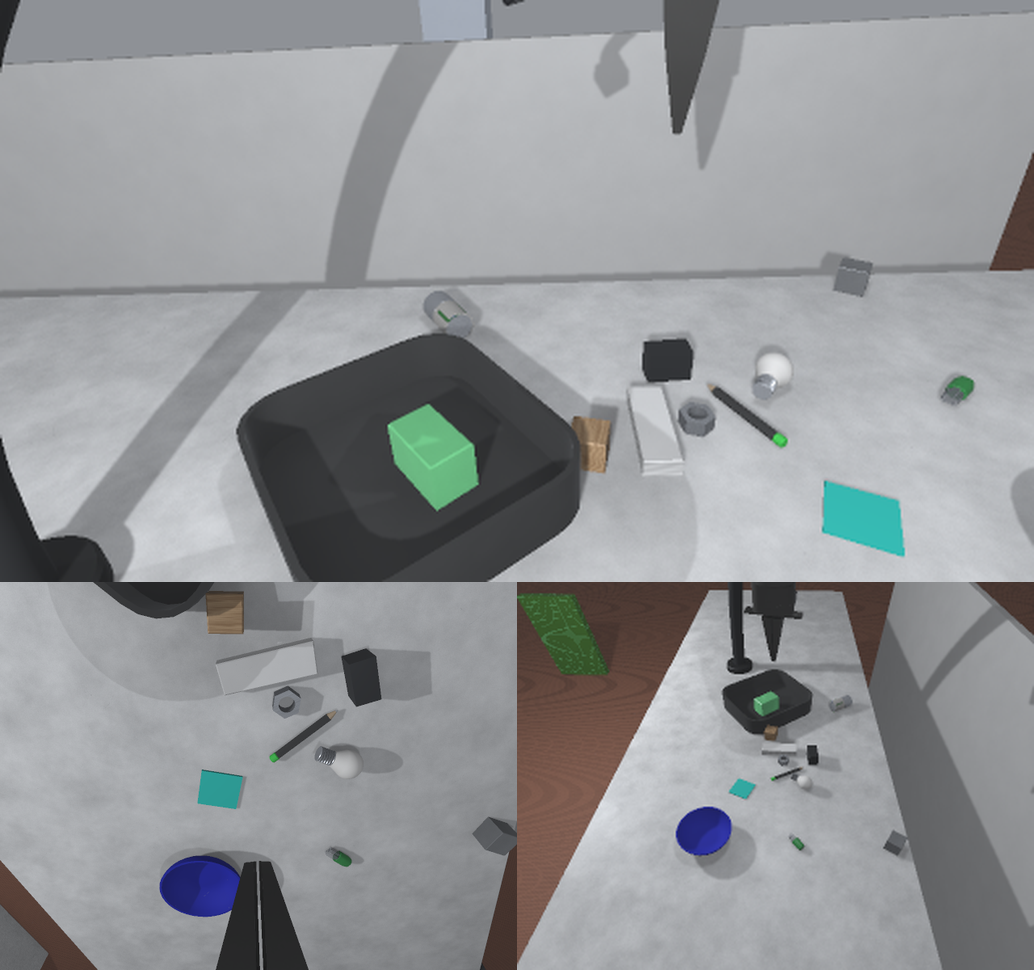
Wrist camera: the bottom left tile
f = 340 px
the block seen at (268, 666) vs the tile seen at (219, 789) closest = block
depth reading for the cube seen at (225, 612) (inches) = 10.7
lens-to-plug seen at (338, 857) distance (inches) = 17.7
